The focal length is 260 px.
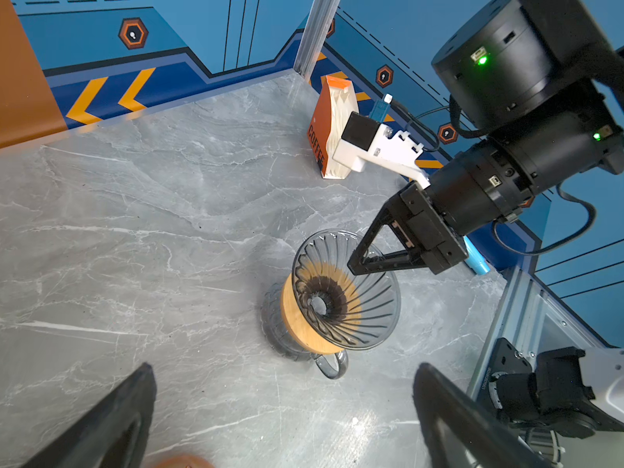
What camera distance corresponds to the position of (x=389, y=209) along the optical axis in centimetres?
24.5

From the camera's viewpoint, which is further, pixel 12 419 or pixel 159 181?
pixel 159 181

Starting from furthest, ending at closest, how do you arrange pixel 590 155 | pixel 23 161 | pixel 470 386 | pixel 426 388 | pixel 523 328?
pixel 523 328, pixel 470 386, pixel 23 161, pixel 590 155, pixel 426 388

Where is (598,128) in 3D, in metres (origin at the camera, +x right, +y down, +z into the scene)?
(0.180, -0.063, 0.185)

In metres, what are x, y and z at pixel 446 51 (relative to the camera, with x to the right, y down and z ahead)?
(0.092, -0.119, 0.190)

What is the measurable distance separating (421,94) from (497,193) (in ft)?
1.66

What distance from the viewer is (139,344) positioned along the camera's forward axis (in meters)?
0.30

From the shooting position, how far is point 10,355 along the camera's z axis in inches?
9.89

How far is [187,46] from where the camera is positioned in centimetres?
46.6

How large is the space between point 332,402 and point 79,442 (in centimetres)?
36.1

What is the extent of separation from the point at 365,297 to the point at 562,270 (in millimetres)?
586

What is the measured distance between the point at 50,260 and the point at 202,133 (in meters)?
0.31

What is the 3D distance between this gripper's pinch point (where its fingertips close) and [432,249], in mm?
170

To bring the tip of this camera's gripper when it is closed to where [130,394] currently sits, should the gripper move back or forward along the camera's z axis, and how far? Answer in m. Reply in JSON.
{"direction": "back", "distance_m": 0.020}

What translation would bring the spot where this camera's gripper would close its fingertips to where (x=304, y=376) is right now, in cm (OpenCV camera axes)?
(-0.2, 13.4, 27.1)

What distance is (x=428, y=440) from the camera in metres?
0.09

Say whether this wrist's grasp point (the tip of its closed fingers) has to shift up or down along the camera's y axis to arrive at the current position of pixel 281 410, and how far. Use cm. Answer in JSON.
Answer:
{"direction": "down", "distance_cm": 16.0}

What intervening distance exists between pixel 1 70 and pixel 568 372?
819 millimetres

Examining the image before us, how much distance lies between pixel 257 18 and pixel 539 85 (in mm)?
567

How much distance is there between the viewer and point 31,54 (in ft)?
1.01

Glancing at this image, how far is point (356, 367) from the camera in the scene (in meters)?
0.40

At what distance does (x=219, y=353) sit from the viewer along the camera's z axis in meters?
0.34

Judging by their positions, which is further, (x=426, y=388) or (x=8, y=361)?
(x=8, y=361)

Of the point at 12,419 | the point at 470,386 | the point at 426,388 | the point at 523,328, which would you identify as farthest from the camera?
the point at 523,328

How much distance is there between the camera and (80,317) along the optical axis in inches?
11.40

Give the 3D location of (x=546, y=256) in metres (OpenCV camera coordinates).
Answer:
(0.508, 0.045, 0.631)

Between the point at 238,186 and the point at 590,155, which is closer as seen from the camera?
the point at 590,155
